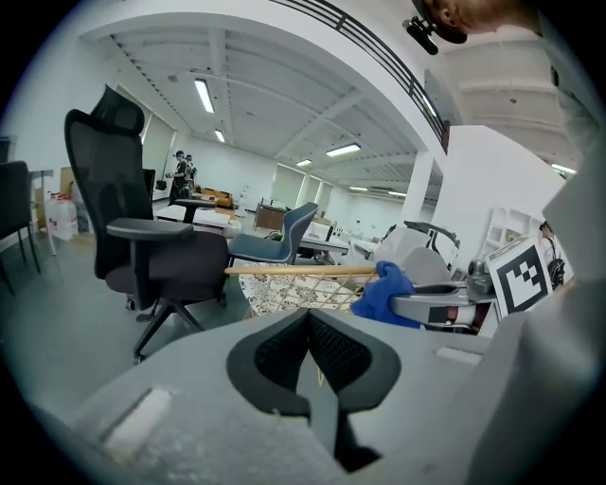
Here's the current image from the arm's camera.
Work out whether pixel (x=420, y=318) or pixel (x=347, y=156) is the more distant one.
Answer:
Pixel (x=347, y=156), by depth.
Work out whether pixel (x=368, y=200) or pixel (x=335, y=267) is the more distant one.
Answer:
Pixel (x=368, y=200), by depth.
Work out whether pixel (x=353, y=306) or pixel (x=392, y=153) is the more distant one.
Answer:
Pixel (x=392, y=153), by depth.
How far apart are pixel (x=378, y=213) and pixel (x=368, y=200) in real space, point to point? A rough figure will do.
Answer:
Around 0.6 metres, point to point.
